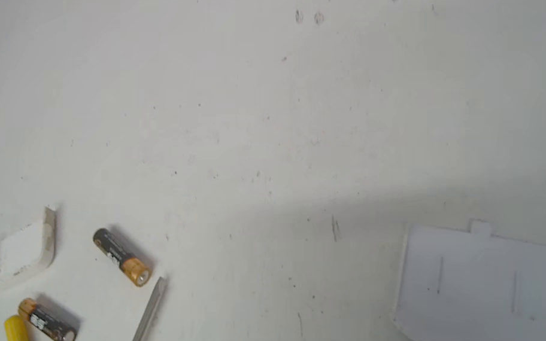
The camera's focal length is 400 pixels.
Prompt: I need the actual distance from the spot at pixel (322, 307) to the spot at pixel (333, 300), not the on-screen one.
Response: ~0.005 m

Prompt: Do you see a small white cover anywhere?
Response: yes

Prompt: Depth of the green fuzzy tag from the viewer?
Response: no green fuzzy tag visible

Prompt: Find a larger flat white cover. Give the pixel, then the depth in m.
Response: (479, 296), 0.153 m

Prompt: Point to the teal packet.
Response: not in the image

